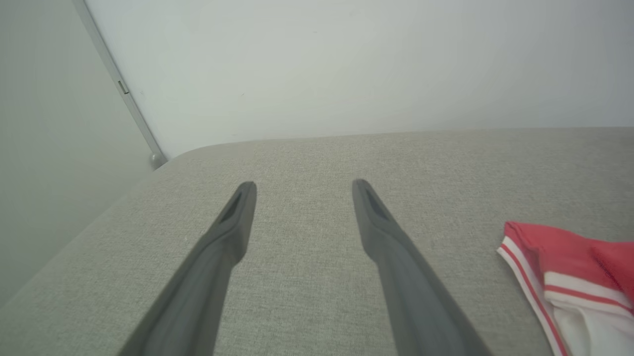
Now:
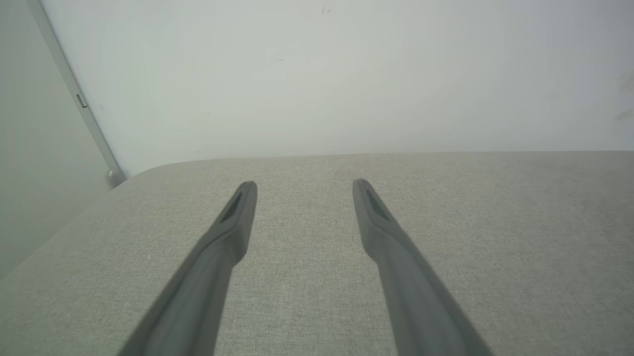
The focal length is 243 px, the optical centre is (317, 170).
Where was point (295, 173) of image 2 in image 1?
[333, 154]
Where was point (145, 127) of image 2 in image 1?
[182, 111]
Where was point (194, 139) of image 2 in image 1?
[229, 121]
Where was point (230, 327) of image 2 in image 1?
[267, 319]
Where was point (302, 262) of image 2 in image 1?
[345, 250]
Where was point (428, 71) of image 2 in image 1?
[484, 36]
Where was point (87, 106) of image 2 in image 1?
[129, 92]
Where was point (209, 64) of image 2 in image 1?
[241, 42]
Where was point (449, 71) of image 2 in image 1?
[510, 35]
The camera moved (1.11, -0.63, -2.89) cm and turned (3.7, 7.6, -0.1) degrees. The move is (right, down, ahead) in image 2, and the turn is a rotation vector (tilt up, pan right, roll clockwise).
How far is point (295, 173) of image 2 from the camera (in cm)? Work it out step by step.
Match in image 1: (333, 154)
Lens distortion: small
With the camera's turn undone = (333, 154) rotated by (-3.7, -7.6, 0.1) degrees = (301, 170)
Shift in x = 301 - 295 = 6 px, too small to triangulate
Estimated depth ~ 40.4 cm
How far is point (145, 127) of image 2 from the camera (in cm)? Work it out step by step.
Match in image 1: (182, 111)
Lens distortion: small
With the camera's turn undone = (182, 111) rotated by (-3.7, -7.6, 0.1) degrees = (139, 123)
Shift in x = 139 - 145 = -6 px, too small to triangulate
Estimated depth ~ 67.5 cm
